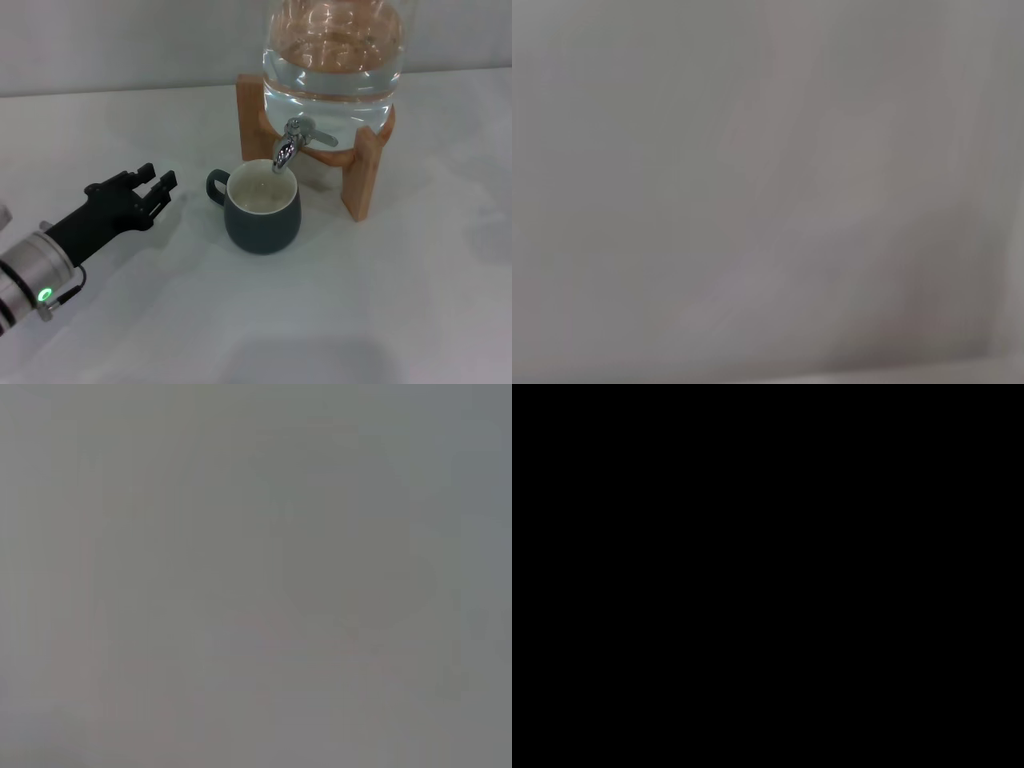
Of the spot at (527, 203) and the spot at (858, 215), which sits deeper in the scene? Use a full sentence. In terms of distance to the camera, between the spot at (527, 203) and the spot at (858, 215) the larger belongs to the spot at (858, 215).
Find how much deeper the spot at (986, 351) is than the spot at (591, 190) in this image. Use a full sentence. Taking the spot at (591, 190) as the reference, the spot at (986, 351) is farther away by 0.171 metres.
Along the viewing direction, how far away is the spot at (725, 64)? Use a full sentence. Along the camera's viewing axis, the spot at (725, 64) is 0.410 metres out.
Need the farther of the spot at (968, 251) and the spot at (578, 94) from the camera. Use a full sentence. In terms of distance to the camera, between the spot at (968, 251) and the spot at (578, 94) the larger belongs to the spot at (968, 251).
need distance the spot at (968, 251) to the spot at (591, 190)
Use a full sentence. The Euclidean distance from the spot at (968, 251) to the spot at (591, 190) measures 0.231 metres.
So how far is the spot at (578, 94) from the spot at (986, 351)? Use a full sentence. The 3D distance between the spot at (578, 94) and the spot at (986, 351) comes to 0.303 metres.
